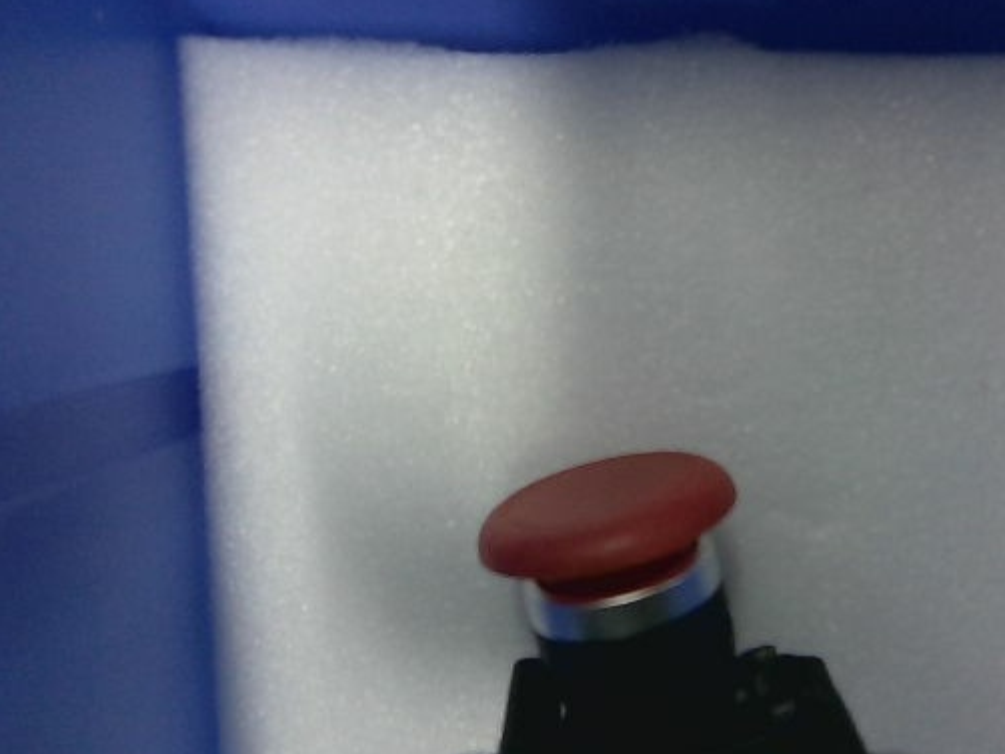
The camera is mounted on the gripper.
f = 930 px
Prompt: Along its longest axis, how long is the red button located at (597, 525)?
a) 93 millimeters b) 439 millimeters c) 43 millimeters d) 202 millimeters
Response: c

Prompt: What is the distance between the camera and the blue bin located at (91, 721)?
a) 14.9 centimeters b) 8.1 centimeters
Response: a

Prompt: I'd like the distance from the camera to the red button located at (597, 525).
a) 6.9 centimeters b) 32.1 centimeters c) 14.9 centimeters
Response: c

